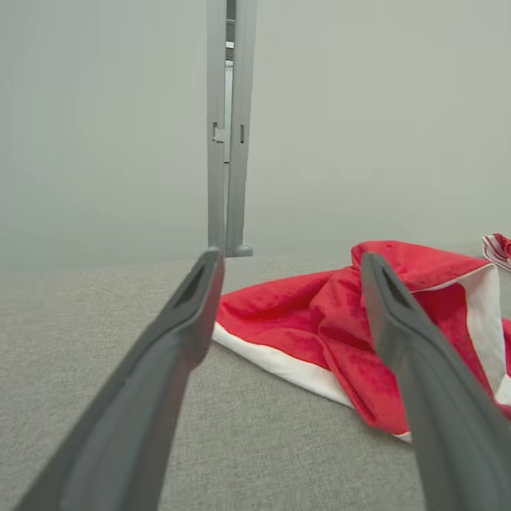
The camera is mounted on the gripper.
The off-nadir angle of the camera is 63°.
